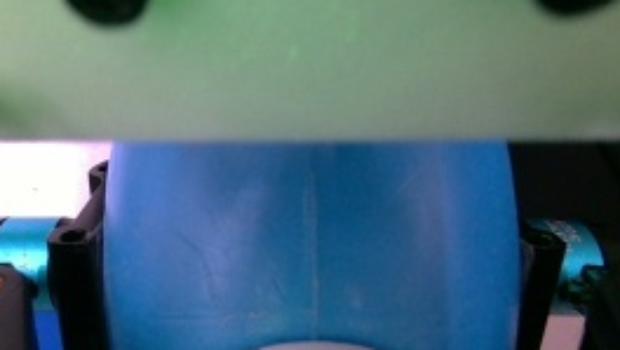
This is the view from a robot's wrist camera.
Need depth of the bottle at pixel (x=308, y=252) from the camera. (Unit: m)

The camera is 0.066 meters from the bottle at pixel (x=308, y=252).

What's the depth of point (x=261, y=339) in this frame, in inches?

Somewhere near 2.5 inches.

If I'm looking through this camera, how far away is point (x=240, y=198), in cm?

Close to 6.7 centimeters.

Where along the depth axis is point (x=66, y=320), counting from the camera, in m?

Estimated at 0.077 meters.

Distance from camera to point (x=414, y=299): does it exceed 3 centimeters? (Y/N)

Y

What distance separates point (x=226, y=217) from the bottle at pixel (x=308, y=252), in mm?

Roughly 12 millimeters in a straight line.

